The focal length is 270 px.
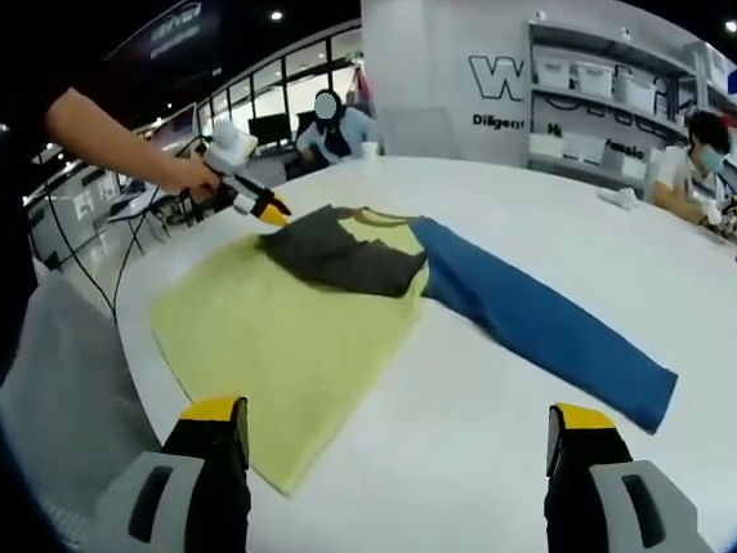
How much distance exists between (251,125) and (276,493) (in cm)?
314.8

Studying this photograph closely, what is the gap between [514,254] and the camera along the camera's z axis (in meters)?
0.349

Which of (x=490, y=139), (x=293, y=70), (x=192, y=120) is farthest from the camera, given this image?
(x=293, y=70)

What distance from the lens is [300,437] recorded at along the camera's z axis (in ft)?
0.554

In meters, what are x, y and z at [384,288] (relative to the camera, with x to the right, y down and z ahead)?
(0.018, 0.013, 0.305)

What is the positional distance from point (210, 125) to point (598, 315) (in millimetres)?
7212

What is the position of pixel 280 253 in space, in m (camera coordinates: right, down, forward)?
(-0.140, -0.036, 0.414)

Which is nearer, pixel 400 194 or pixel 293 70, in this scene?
pixel 400 194

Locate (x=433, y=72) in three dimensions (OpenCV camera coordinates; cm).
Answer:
(58.3, -200.3, 206.7)

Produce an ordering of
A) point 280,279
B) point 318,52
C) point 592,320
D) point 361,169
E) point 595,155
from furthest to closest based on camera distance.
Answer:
point 318,52
point 595,155
point 361,169
point 280,279
point 592,320

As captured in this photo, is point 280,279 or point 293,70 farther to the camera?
point 293,70

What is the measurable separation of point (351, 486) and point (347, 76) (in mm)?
4178

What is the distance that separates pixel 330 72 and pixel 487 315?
14.040 ft

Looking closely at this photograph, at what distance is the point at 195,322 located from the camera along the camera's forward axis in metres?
0.295

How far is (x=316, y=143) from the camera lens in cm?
207.5

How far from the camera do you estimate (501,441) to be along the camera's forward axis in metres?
0.146

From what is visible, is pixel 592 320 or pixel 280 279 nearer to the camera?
pixel 592 320

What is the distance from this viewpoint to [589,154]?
1473mm

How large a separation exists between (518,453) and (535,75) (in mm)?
2247

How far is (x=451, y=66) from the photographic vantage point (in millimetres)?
1975

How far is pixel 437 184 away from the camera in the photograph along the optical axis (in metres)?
0.682

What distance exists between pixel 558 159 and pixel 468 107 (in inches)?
43.58

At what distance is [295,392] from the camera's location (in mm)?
204
